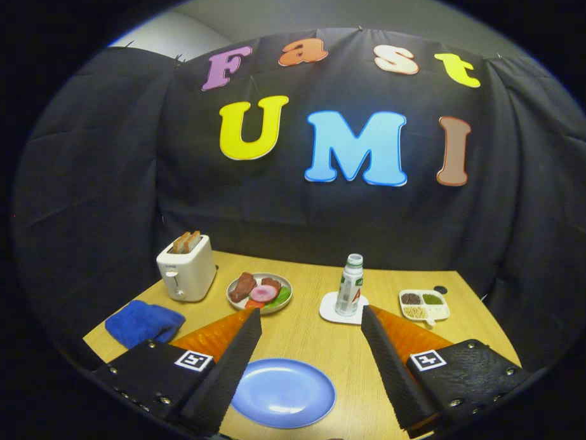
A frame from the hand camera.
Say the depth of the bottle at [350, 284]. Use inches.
From the lens, the bottle at [350, 284] is about 18.1 in away.
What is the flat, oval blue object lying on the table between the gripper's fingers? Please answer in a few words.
A blue plate
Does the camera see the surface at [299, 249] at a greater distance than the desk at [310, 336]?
yes
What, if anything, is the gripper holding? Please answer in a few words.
Nothing at all
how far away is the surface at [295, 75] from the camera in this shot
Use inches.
The range from the camera to the surface at [295, 75] is 23.9 in.
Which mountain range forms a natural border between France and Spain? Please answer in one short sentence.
The Pyrenees form a natural border between France and Spain.
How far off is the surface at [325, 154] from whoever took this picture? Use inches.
The camera sees the surface at [325, 154] at a depth of 26.0 in.
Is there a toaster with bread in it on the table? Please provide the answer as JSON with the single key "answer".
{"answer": "yes"}
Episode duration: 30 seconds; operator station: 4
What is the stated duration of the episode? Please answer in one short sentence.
The stated duration of the episode is 30 seconds.
